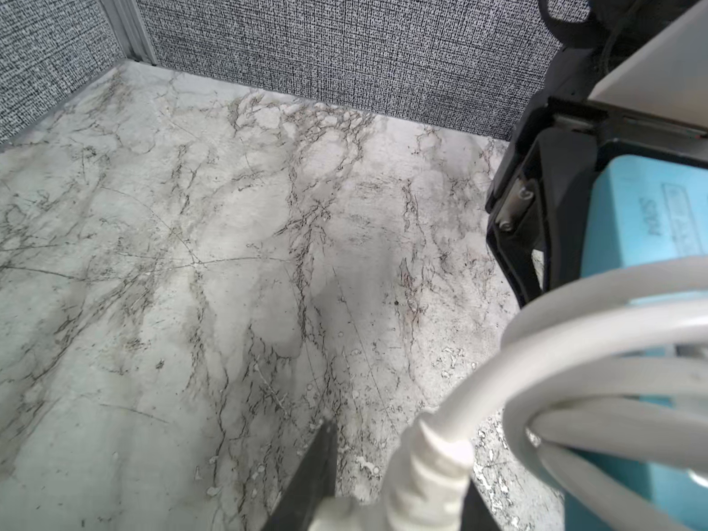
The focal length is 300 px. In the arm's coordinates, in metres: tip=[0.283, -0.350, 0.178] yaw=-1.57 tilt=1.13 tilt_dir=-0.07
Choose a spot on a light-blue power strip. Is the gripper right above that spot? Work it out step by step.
Light-blue power strip: pixel (667, 211)
Spot straight below the gripper: (375, 436)
Gap right in the image ≈ 0.075 m
Gap up in the image ≈ 0.046 m
Image right, in the arm's axes = (cos(yaw), sin(yaw)) = (cos(-1.57), sin(-1.57)) = (0.001, -1.000)
Image up, in the arm's axes = (-sin(yaw), cos(yaw)) = (1.000, 0.001)
Move = gap right * image right + gap up * image up = 0.075 * (0.001, -1.000) + 0.046 * (1.000, 0.001) = (0.046, -0.075) m
Goal = tip + move = (0.283, -0.350) + (0.046, -0.075) = (0.329, -0.425) m
Length of the move = sqrt(0.046^2 + (-0.075)^2) = 0.088 m
Lined up (within 0.02 m)? 0.088 >= 0.02, so no
